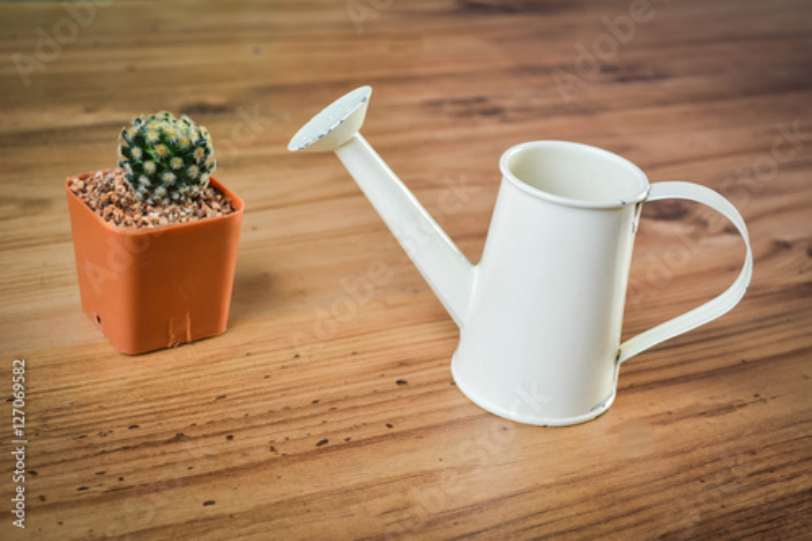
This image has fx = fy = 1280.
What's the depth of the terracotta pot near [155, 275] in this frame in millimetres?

Around 487 mm

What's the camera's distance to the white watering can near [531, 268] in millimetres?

Around 467 mm

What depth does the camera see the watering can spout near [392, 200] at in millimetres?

Around 487 mm

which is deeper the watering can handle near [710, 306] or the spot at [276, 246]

The spot at [276, 246]

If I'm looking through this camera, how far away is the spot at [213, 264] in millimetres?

Around 501 mm

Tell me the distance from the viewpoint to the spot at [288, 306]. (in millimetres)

Around 542 mm

